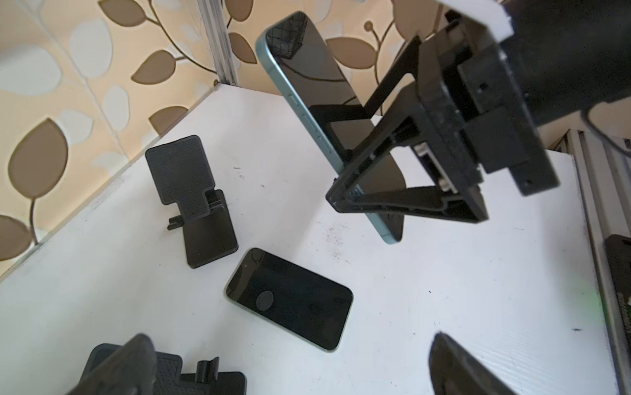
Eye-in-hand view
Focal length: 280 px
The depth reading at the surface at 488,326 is 32.0 centimetres.
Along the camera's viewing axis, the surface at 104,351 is 19.3 centimetres out.
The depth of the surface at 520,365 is 29.8 centimetres.
